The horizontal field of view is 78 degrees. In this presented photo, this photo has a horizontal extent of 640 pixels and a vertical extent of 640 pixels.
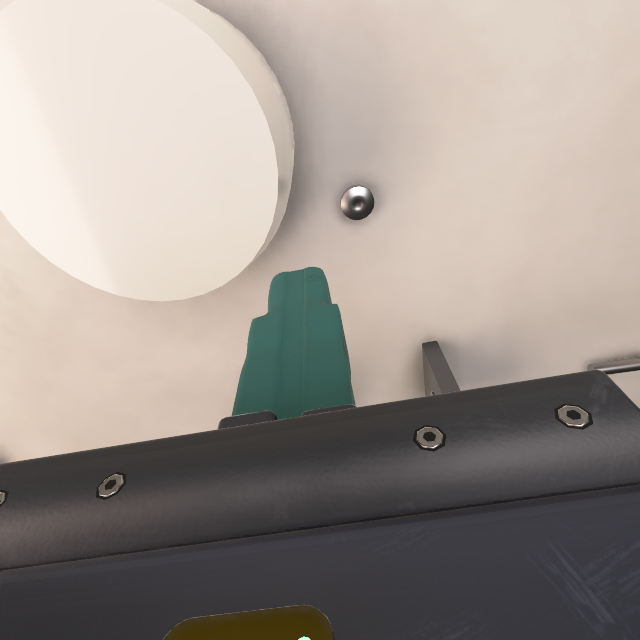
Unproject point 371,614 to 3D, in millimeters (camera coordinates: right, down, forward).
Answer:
(5, 31, 41)

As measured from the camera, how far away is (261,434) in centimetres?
6.5

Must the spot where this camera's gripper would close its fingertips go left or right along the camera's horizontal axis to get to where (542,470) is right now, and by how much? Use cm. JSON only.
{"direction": "right", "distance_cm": 3.6}

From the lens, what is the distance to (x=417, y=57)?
1.311 feet

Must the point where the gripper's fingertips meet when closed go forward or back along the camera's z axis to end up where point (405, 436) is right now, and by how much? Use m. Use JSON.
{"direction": "back", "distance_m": 0.093}

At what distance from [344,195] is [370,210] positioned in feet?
0.119

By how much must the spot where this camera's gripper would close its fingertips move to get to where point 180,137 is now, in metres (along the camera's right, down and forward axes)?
(-0.102, -0.131, 0.154)

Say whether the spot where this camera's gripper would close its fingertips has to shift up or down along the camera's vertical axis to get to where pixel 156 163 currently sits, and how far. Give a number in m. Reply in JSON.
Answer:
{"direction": "up", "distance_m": 0.115}

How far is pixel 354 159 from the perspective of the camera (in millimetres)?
451

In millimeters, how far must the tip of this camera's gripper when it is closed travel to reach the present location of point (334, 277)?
385

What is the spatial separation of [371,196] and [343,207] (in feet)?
0.114

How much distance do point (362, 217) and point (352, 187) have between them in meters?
0.037

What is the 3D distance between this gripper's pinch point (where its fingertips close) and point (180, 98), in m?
0.229

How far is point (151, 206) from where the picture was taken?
0.335 metres

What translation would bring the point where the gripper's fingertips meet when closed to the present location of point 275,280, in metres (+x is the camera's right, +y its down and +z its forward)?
(-0.009, -0.003, -0.011)

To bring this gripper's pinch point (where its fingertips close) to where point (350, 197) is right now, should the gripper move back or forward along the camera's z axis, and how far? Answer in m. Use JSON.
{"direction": "forward", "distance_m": 0.305}

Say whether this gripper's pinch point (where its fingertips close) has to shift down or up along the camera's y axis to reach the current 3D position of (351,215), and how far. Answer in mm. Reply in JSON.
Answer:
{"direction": "up", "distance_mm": 114}

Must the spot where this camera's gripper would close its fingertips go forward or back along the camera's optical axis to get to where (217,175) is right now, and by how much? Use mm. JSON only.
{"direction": "forward", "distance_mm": 171}

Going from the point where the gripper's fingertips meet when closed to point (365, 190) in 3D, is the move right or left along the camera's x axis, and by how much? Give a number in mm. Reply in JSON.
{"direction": "right", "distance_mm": 60}

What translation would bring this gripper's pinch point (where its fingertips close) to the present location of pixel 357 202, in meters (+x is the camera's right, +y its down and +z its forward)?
(0.051, -0.127, 0.311)
